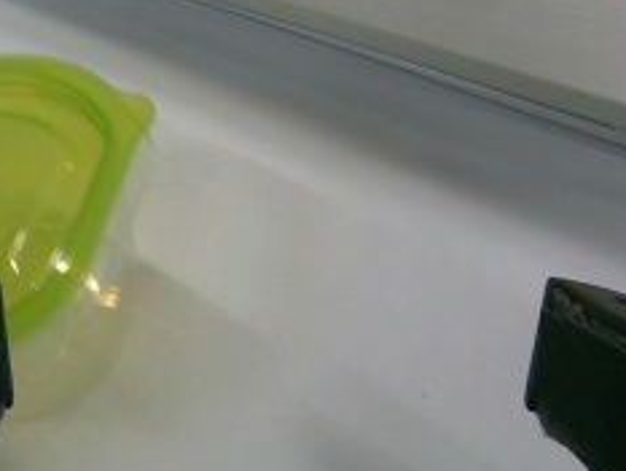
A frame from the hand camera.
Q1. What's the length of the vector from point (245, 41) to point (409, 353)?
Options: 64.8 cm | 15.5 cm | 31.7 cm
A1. 15.5 cm

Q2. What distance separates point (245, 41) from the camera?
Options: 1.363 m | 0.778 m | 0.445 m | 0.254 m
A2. 0.254 m

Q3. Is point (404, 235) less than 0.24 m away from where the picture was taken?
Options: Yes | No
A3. Yes

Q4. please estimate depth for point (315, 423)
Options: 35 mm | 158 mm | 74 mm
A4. 158 mm

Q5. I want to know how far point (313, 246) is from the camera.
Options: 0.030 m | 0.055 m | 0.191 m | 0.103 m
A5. 0.191 m

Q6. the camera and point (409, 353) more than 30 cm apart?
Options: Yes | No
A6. No

